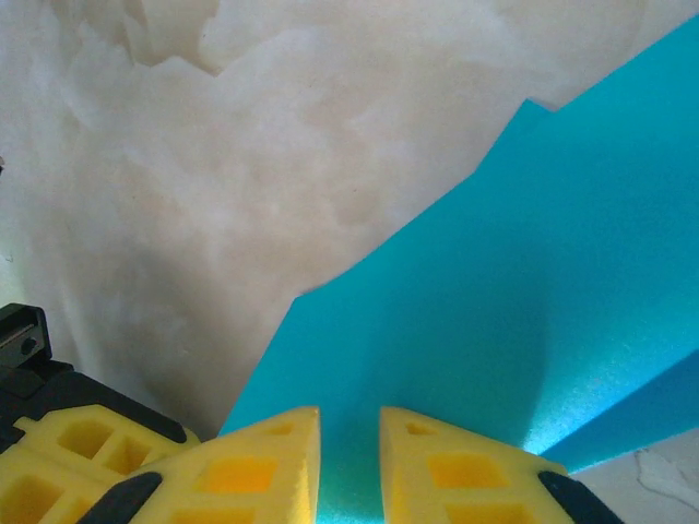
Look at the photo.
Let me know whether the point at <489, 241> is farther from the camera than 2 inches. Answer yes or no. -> yes
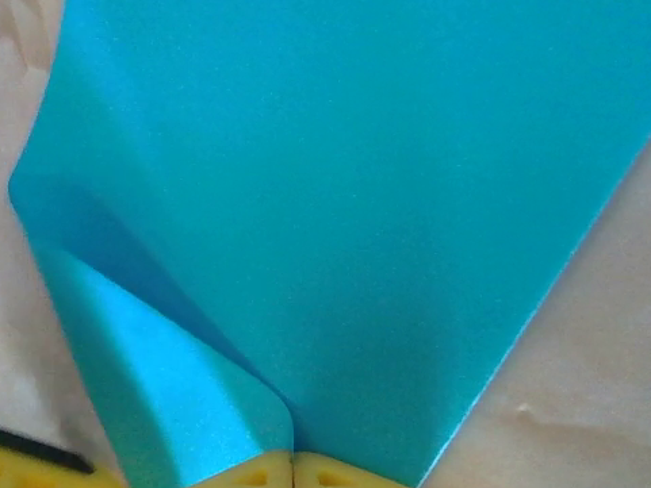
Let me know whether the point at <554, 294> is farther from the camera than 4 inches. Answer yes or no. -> no
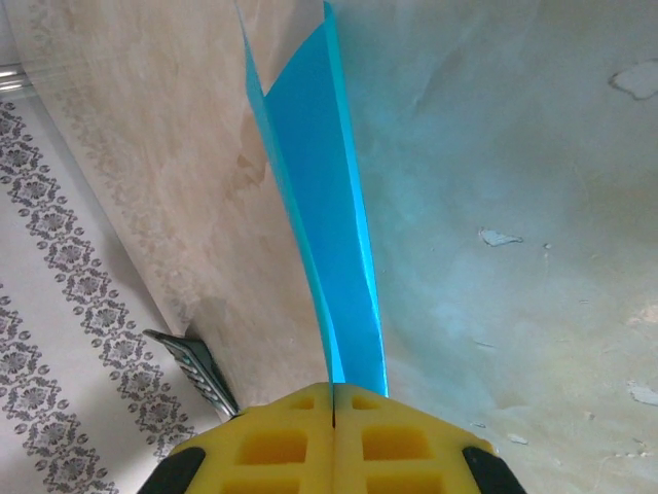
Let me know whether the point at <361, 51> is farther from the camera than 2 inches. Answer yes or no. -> yes
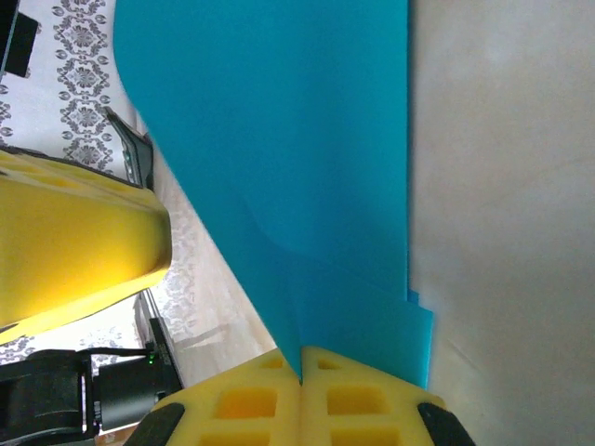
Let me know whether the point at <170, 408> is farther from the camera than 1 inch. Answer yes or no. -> yes
